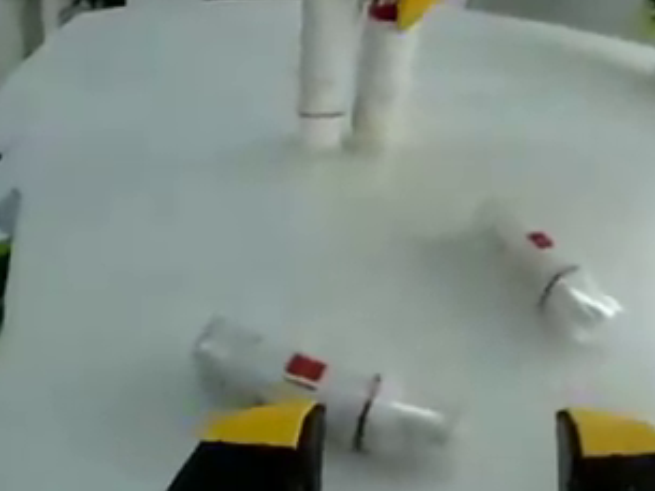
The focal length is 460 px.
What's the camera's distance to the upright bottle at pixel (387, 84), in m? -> 0.353 metres
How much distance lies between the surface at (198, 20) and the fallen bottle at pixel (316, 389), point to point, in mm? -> 783 millimetres
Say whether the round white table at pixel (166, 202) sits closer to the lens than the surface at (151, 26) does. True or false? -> true
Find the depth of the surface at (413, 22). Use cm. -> 30.5 centimetres
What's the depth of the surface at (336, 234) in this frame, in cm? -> 30.3 centimetres
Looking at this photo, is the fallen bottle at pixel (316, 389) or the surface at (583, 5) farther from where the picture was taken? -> the surface at (583, 5)
